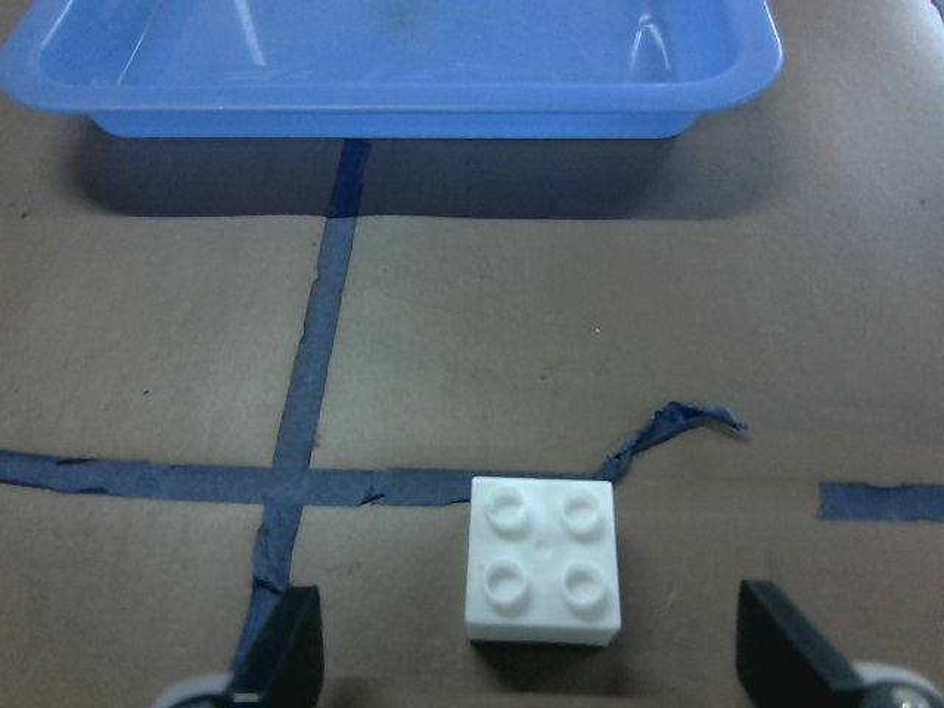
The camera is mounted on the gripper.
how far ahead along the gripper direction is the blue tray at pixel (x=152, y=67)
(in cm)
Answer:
13.4
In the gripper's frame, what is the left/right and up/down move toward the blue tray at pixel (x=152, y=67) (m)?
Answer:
left: 0.142 and up: 0.160
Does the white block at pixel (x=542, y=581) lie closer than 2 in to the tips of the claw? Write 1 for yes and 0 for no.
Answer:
1
